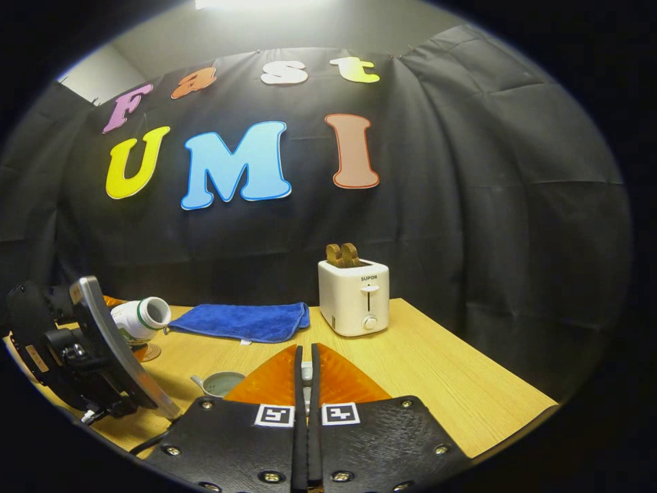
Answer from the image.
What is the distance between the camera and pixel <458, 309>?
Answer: It's roughly 0.552 m from the lens.
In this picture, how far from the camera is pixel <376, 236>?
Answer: Close to 0.693 m.
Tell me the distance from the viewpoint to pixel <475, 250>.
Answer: About 0.514 m from the camera.
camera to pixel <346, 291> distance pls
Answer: The depth is 0.427 m.
